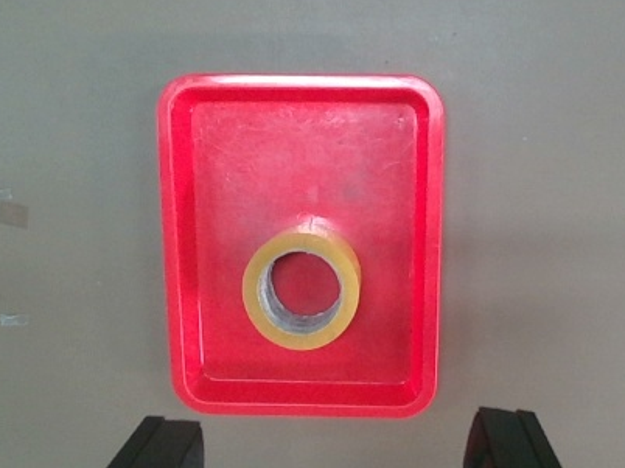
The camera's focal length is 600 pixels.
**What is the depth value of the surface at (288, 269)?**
61.6 centimetres from the camera.

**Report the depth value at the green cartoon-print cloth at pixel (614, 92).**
I can't find the green cartoon-print cloth in this picture.

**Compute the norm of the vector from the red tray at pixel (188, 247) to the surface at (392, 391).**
About 25.1 centimetres apart.

